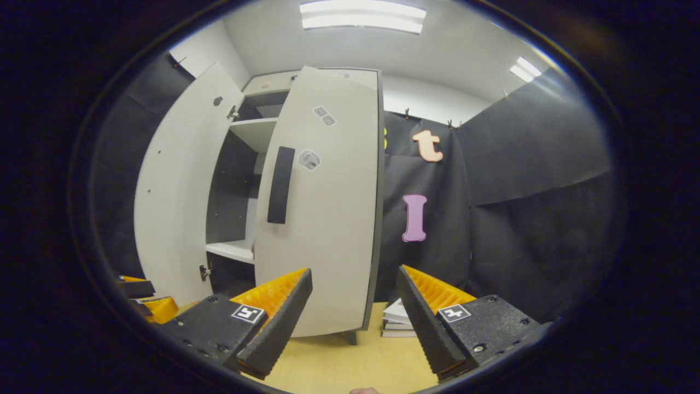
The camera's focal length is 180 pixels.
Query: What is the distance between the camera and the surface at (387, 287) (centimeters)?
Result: Somewhere near 86.8 centimeters.
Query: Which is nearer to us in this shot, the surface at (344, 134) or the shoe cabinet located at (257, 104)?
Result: The surface at (344, 134) is closest.
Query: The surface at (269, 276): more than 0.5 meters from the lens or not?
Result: no
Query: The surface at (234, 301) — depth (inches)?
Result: 2.9 inches, roughly.
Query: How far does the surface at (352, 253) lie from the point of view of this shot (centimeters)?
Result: Around 36.4 centimeters.
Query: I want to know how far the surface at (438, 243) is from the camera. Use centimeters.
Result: The camera is 91.3 centimeters from the surface at (438, 243).
